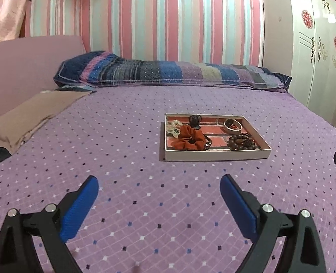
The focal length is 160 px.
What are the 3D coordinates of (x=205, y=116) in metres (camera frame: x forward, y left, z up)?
(0.615, -0.150, 0.082)

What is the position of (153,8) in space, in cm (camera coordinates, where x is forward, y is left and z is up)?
(133.2, 14.2, 145.3)

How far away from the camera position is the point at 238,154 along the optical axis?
0.41 meters

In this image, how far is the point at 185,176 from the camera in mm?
371

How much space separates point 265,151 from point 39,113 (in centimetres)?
100.3

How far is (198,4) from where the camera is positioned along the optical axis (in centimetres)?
129.9

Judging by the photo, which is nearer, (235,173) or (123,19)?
(235,173)

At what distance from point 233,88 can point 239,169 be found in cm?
99.6

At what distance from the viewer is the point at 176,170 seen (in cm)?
39.0

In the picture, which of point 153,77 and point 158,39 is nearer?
point 153,77

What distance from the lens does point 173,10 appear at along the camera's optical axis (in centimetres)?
134.6

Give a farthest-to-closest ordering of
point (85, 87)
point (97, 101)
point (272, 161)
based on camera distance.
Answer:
point (85, 87) > point (97, 101) > point (272, 161)

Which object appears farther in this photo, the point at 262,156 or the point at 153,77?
the point at 153,77

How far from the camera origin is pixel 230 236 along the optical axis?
0.23 m

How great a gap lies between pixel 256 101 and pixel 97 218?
108.6 centimetres

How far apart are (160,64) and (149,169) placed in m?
1.21

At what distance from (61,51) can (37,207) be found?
1.51m

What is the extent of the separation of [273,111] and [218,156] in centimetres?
64.7

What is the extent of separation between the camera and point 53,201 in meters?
0.26

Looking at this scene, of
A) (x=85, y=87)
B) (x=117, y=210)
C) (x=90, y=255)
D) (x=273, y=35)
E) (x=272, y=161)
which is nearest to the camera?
(x=90, y=255)

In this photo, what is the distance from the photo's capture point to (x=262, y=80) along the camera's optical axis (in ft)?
4.04

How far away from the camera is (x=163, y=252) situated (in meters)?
0.21

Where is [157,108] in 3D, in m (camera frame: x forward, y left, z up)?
(0.753, 0.051, 0.138)
